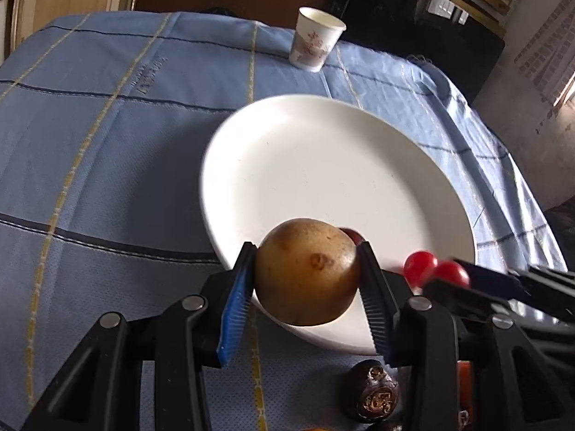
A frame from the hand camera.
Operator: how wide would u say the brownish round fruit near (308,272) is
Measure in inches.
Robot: 1.6
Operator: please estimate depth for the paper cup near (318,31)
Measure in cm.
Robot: 36.0
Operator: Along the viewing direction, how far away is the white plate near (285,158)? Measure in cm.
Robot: 26.7
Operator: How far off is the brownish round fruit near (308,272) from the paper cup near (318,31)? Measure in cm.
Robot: 35.7
